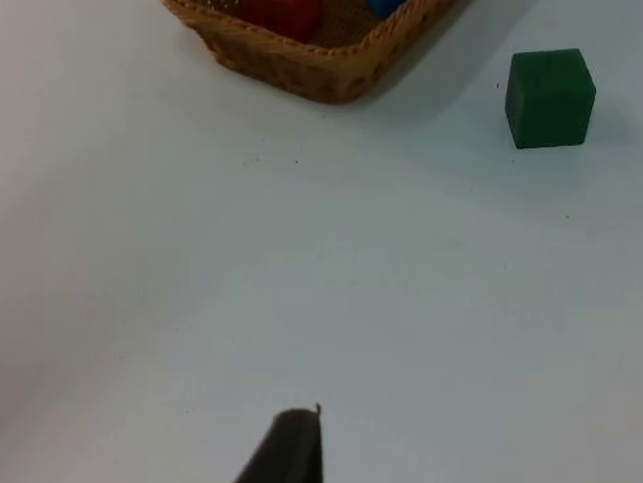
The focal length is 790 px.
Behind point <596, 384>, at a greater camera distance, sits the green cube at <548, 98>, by 9.7 centimetres.
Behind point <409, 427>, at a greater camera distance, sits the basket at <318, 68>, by 14.9 centimetres.
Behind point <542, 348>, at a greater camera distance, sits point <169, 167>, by 12.8 centimetres.
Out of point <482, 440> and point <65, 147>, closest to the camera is point <482, 440>.
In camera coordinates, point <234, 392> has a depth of 45.5 centimetres.
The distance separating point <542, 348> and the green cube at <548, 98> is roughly 18.1 centimetres.
